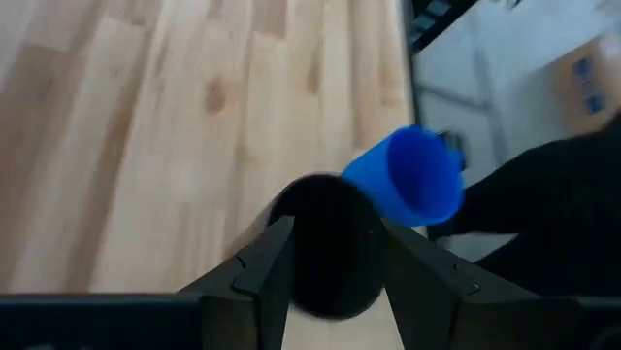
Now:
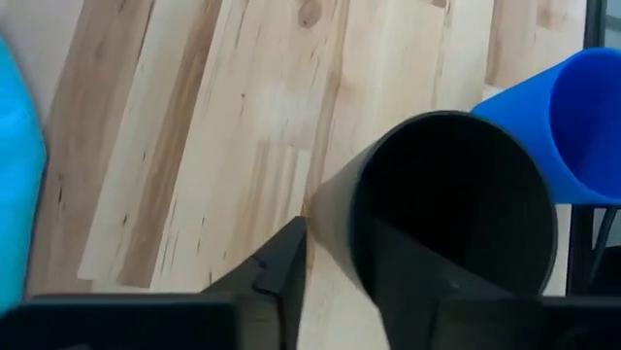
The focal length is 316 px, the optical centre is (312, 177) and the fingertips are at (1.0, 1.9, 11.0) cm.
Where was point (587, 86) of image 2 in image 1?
[410, 149]
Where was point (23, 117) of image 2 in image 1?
out of view
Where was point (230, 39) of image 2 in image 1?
[147, 123]
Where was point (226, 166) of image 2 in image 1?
[151, 229]
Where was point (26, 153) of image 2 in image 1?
out of view
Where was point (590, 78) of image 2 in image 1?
[410, 147]
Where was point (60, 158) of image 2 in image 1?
out of view
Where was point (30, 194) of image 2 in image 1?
out of view
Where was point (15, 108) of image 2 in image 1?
out of view
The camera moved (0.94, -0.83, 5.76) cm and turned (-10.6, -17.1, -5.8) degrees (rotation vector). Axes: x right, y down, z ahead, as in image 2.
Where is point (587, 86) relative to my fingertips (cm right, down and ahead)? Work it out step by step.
In image 1: (410, 149)
Lens distortion: too large to triangulate
Depth by eye: about 19.9 cm
Right of the camera: about 17.6 cm
Down from the camera: about -5.9 cm
From the fingertips = (right, down, depth) - fingertips = (17.6, -5.9, 19.9) - (1.0, 1.9, 11.0) = (16.6, -7.8, 8.9) cm
Between the fingers? no
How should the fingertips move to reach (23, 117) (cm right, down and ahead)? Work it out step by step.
In image 1: out of view, so can't triangulate
Depth by eye: about 18.6 cm
Right of the camera: about -17.3 cm
Down from the camera: about -3.6 cm
From the fingertips = (right, down, depth) - fingertips = (-17.3, -3.6, 18.6) - (1.0, 1.9, 11.0) = (-18.3, -5.5, 7.6) cm
Between the fingers? no
